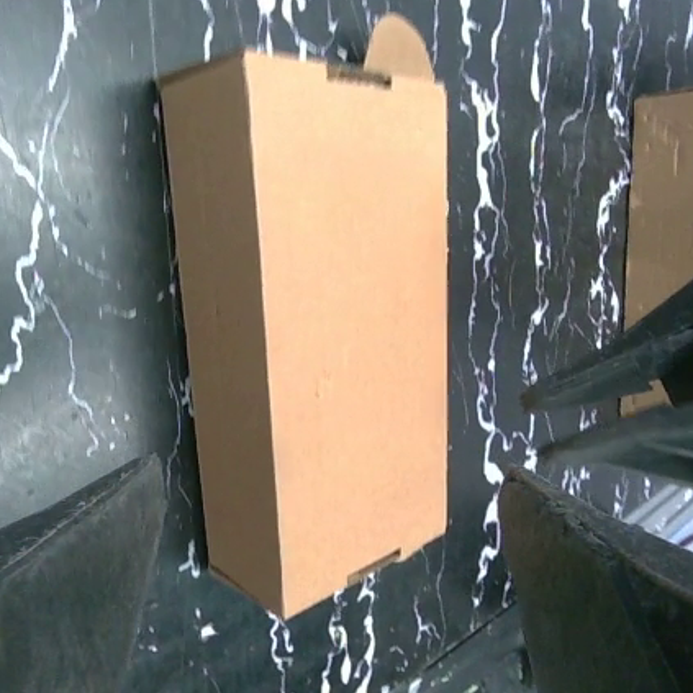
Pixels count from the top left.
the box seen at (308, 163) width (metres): 0.100
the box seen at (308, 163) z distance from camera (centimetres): 19.6
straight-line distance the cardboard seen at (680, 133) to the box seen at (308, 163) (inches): 14.5
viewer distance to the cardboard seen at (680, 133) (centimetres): 44.4
